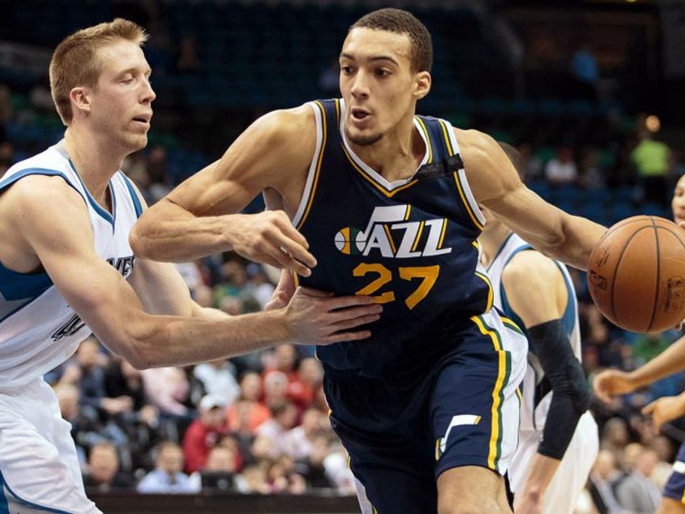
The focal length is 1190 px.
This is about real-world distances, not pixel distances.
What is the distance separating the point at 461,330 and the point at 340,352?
16.7 inches

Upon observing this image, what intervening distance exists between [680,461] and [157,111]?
12.3 metres

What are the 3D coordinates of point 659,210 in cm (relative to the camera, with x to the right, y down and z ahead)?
(455, -67, 1716)

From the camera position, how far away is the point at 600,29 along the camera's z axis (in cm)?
2357

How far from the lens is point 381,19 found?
398cm

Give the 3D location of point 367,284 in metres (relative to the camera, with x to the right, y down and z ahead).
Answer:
(0.08, 0.09, 3.95)

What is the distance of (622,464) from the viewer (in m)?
10.8

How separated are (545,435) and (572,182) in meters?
12.6

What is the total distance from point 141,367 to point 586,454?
257cm

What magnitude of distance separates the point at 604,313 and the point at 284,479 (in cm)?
514

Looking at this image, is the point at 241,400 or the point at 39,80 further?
the point at 39,80

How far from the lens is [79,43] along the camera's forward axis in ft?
13.1

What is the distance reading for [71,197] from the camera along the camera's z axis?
12.0ft

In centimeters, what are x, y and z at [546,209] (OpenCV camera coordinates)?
(73, -17, 426)

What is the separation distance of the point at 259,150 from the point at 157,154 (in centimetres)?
1011

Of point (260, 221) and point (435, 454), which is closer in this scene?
point (260, 221)

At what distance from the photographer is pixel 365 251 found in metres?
3.91

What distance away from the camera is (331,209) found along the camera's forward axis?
12.8ft

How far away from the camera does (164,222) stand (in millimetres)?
3643

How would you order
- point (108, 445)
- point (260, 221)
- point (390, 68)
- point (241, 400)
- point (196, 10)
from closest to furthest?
point (260, 221) → point (390, 68) → point (108, 445) → point (241, 400) → point (196, 10)

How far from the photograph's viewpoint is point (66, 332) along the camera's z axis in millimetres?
3918

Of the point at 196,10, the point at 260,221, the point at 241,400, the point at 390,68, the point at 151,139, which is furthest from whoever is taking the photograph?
the point at 196,10
